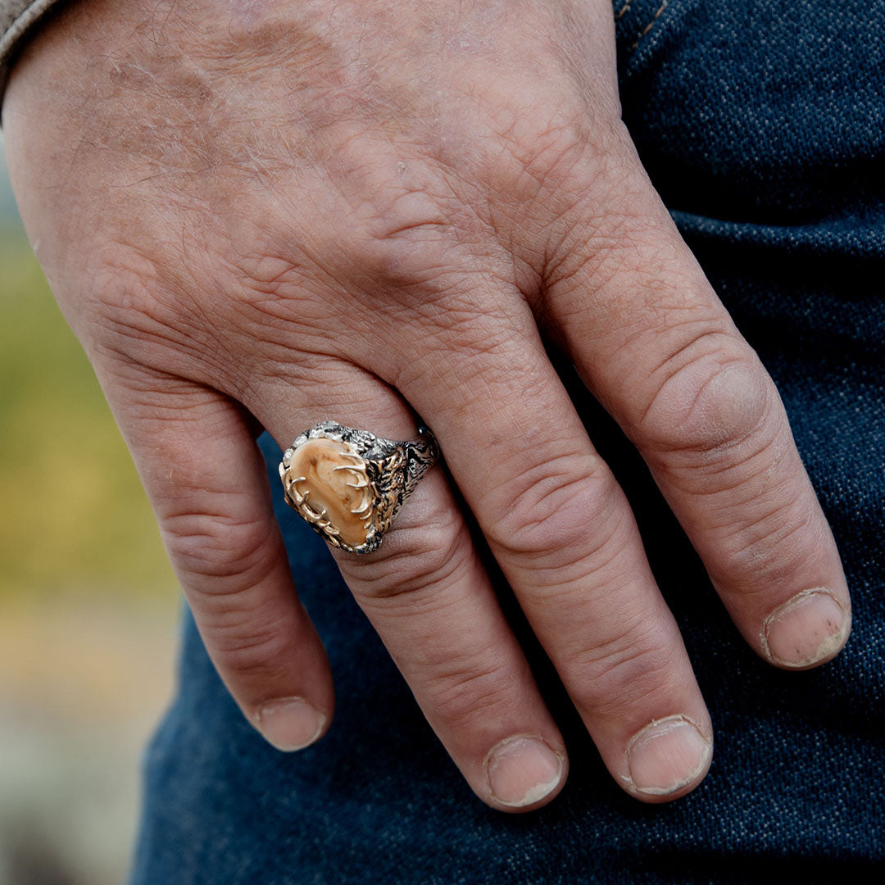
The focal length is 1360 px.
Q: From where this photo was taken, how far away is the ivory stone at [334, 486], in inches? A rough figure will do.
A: Roughly 9 in.
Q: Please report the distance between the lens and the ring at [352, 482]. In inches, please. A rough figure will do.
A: Roughly 9 in.
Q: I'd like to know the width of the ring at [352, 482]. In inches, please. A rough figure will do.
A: Roughly 1 in.
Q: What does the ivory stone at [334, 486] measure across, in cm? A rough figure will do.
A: Roughly 1 cm.
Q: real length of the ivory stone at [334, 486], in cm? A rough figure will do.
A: Roughly 2 cm.
